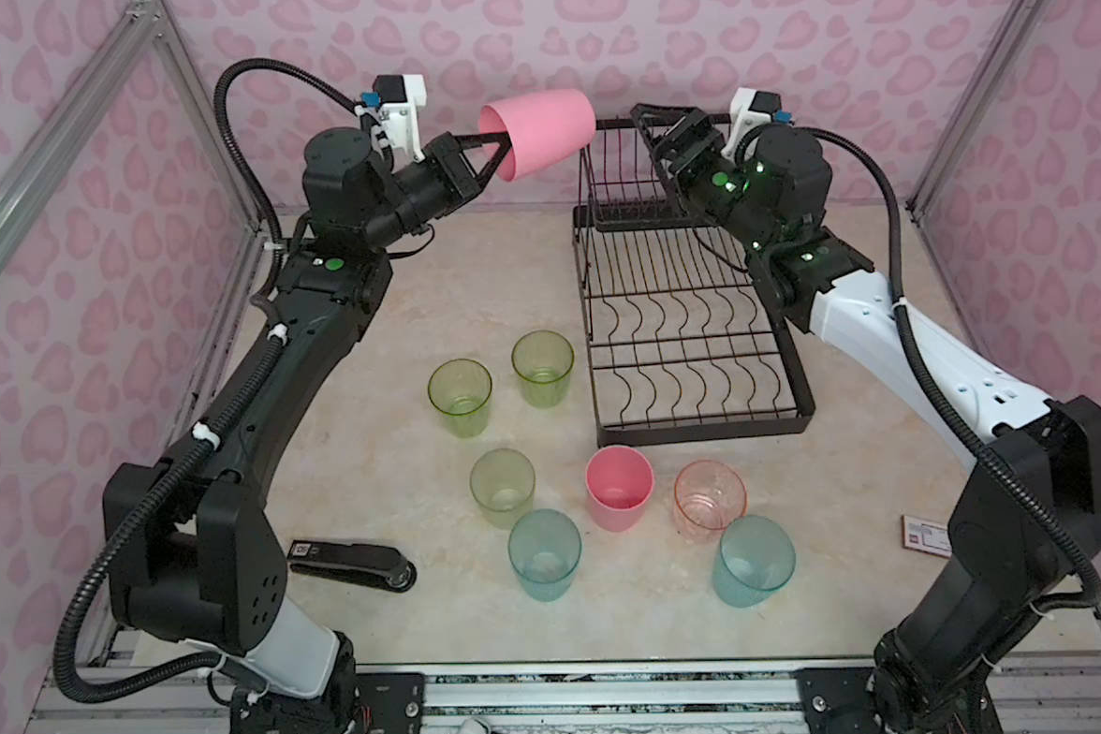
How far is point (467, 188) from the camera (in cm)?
66.2
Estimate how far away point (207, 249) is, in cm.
113.9
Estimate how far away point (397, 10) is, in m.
0.984
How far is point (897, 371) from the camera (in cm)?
54.5
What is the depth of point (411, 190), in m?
0.665
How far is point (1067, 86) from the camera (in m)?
0.931
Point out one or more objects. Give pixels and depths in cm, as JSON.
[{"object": "yellow-green cup", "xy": [502, 489], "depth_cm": 89.8}, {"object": "orange translucent cup", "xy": [709, 494], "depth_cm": 89.6}]
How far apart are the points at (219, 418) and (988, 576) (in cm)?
54.8
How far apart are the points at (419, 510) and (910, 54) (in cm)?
95.2
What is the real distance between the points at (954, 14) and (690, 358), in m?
0.614
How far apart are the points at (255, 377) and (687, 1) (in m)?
0.776
